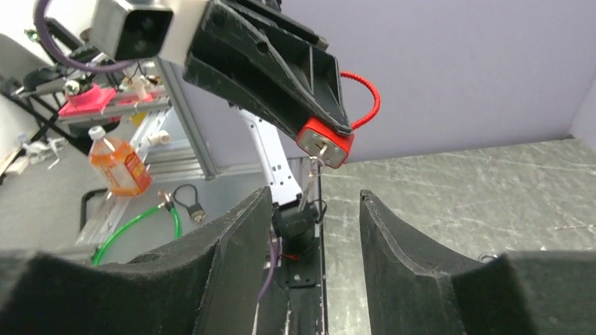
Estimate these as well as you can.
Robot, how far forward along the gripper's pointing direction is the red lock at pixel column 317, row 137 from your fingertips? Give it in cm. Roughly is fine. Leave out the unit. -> 6
